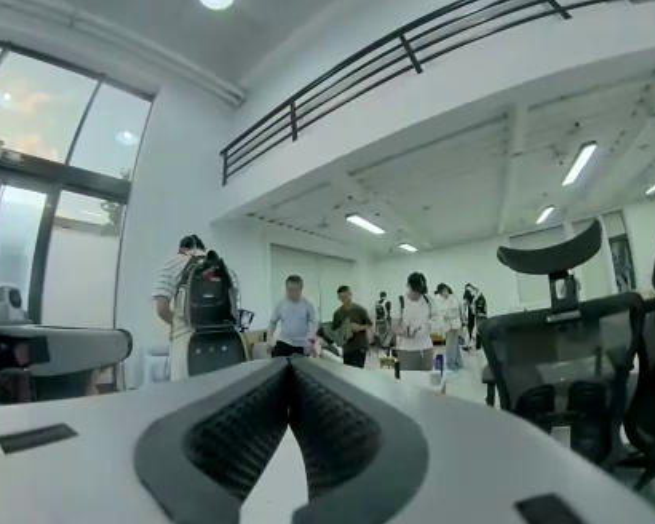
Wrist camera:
1. does the spot at pixel (x=301, y=138) exceed 6 feet in distance from the camera
Return a boolean.
true
2. distance camera the spot at pixel (x=189, y=131)
Round it. Reply in plain English.
Estimated at 10 feet.
3. What's the depth of the spot at pixel (x=385, y=174) in this frame? Round it. Reply in plain English.
About 9 feet.
4. distance camera the spot at pixel (x=106, y=114)
Round it. Reply in plain English.
7 feet from the camera.
